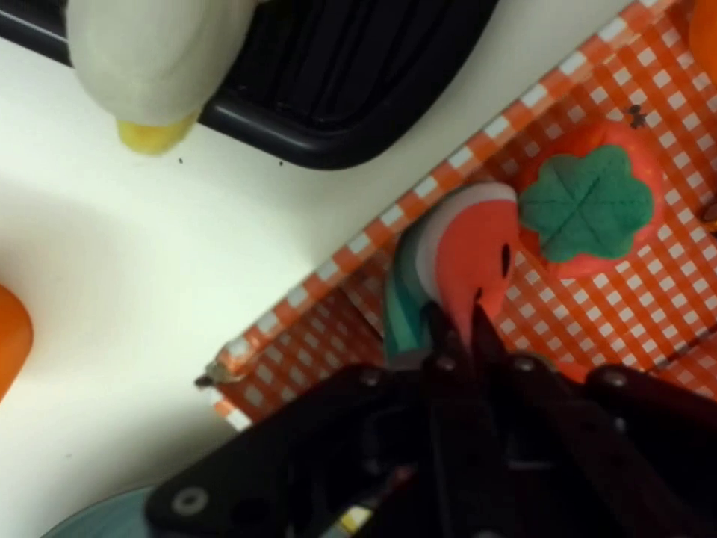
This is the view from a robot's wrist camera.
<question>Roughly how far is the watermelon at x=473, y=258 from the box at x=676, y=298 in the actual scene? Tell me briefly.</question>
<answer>About 129 millimetres.</answer>
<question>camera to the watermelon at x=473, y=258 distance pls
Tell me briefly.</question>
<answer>Depth: 166 millimetres.</answer>
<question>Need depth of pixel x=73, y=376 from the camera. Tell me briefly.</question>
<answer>That's 255 millimetres.</answer>
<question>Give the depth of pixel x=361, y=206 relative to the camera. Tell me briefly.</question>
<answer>Somewhere near 233 millimetres.</answer>
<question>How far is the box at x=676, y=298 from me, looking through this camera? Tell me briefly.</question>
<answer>The camera is 242 millimetres from the box at x=676, y=298.</answer>
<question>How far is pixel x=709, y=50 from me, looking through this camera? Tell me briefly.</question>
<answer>Around 188 millimetres.</answer>
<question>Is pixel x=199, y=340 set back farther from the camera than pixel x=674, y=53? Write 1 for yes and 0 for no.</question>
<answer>1</answer>
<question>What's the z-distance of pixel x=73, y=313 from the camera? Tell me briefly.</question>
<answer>Estimated at 246 millimetres.</answer>
